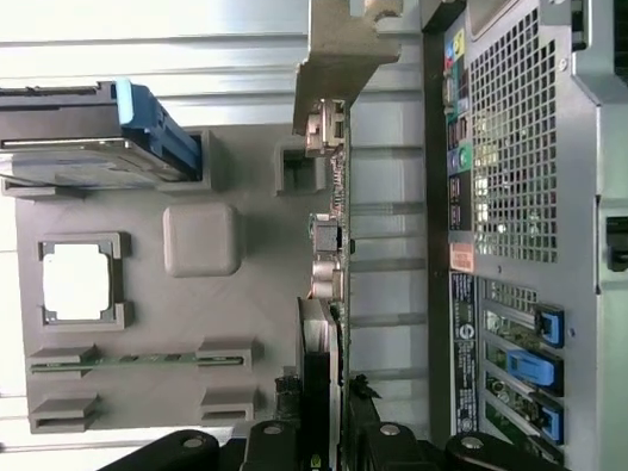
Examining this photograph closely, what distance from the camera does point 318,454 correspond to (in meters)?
0.132

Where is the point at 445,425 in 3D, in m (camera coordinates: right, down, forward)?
(0.092, 0.133, 0.325)

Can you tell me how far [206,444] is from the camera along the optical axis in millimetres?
96

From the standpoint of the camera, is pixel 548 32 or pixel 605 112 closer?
pixel 605 112

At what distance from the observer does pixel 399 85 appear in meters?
0.336

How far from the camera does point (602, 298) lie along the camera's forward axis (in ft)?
0.561

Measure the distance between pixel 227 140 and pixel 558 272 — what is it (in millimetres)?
222

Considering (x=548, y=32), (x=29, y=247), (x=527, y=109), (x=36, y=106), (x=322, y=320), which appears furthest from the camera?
(x=29, y=247)

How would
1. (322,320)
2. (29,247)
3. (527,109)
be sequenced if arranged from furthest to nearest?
1. (29,247)
2. (527,109)
3. (322,320)

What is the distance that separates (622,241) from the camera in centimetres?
17.2

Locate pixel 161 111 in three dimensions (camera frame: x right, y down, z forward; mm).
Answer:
(-67, -54, 205)

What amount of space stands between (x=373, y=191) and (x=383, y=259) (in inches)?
1.93

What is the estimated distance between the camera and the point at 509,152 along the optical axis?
0.238m

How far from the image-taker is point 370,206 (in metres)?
0.337

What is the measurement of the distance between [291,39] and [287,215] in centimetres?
12.3

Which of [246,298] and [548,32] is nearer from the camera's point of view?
[548,32]

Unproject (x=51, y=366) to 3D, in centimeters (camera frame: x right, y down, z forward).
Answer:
(-16.8, 8.4, 29.1)

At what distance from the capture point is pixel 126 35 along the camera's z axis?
1.069 ft

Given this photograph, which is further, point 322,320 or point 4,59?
point 4,59

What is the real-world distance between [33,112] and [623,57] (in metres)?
0.357

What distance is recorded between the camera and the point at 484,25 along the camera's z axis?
26.3cm

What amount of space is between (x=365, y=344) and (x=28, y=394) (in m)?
0.239

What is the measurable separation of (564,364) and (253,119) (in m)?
0.242
